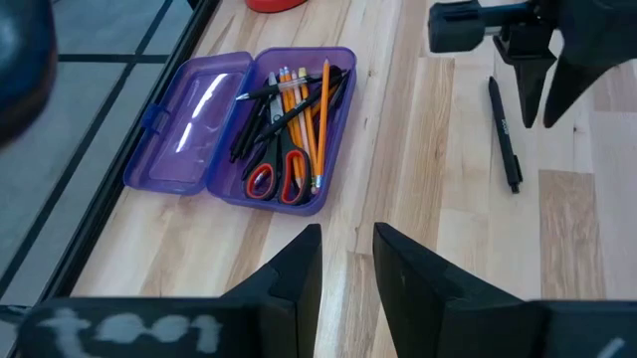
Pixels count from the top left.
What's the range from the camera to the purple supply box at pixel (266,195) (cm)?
34cm.

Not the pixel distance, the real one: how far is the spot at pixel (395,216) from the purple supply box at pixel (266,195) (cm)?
14cm.

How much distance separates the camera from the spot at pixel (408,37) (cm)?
43cm.

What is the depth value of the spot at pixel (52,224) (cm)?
160cm.

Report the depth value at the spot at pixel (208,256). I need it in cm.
36cm.

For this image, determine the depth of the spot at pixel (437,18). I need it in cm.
22cm.

